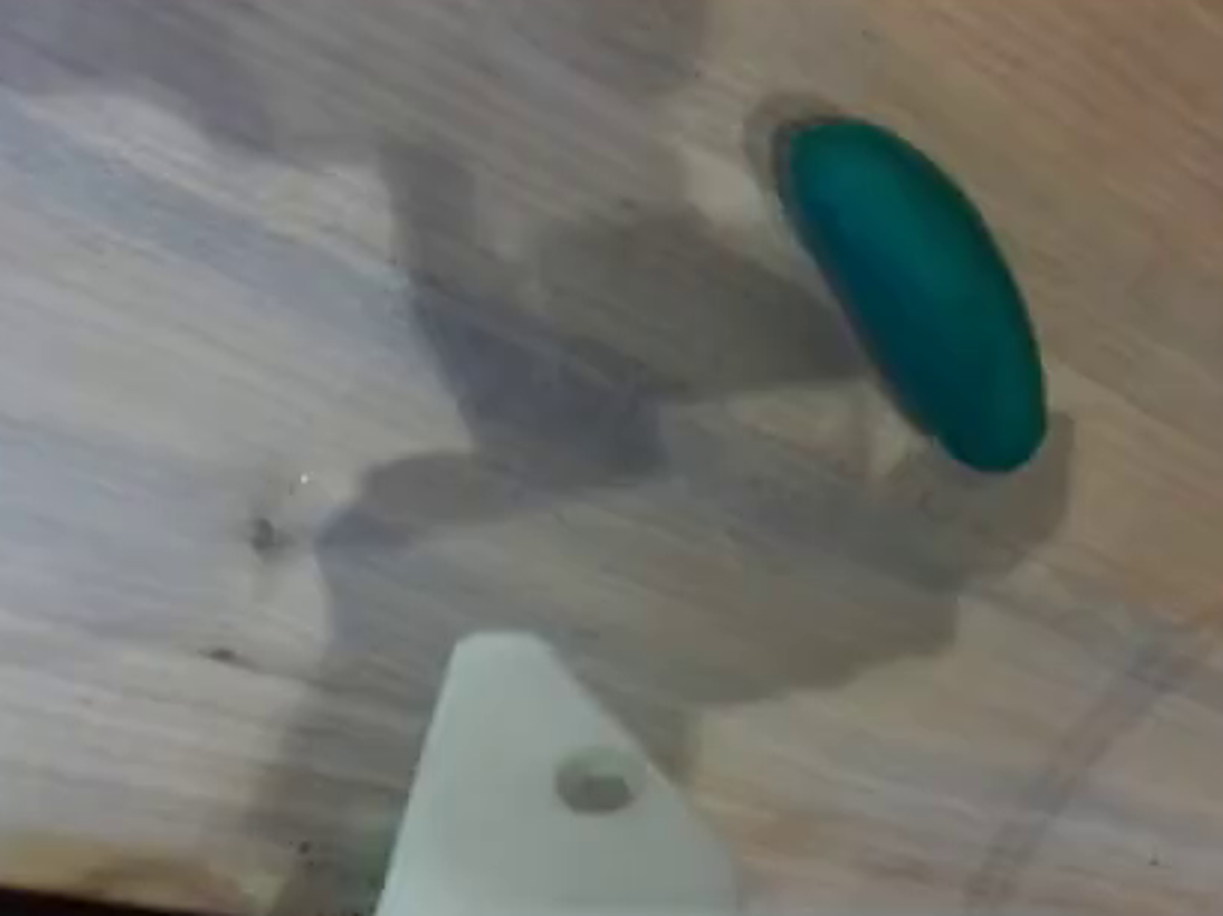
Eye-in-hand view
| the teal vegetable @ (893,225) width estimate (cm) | 3.3 |
